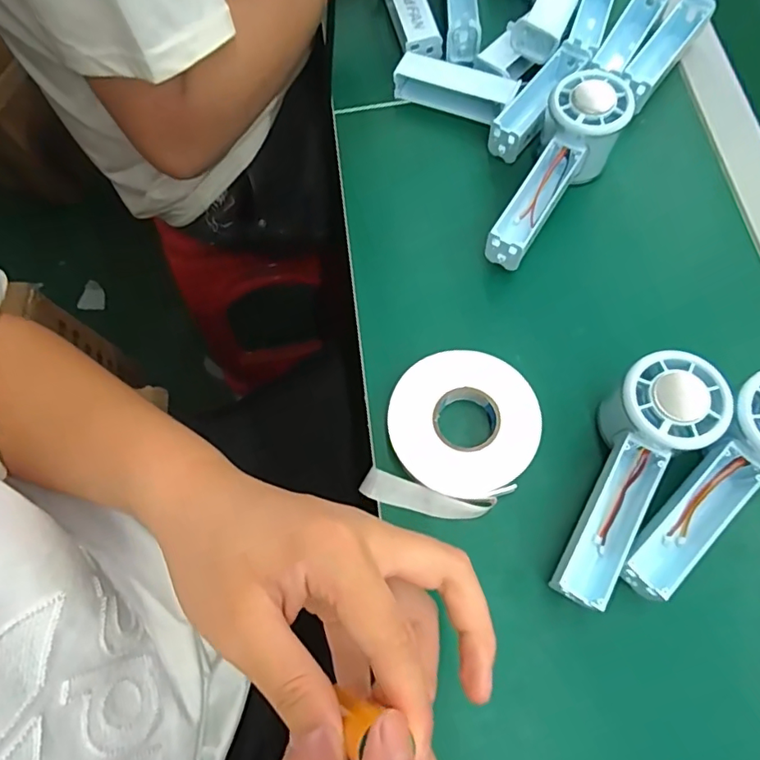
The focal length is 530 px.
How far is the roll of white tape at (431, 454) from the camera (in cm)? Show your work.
Endpoints: (487, 354), (432, 517)
Physical size ≈ 11.2 cm
Size in the image = √((487 - 432)² + (517 - 354)²) = 172 px
Distance = focal length · physical size / size in the image = 530 · 11.2 / 172 = 34.5 cm
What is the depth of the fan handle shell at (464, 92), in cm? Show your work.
Endpoints: (394, 70), (508, 104)
Physical size ≈ 10.2 cm
Size in the image = √((508 - 394)² + (104 - 70)²) = 119 px
Distance = focal length · physical size / size in the image = 530 · 10.2 / 119 = 45.4 cm
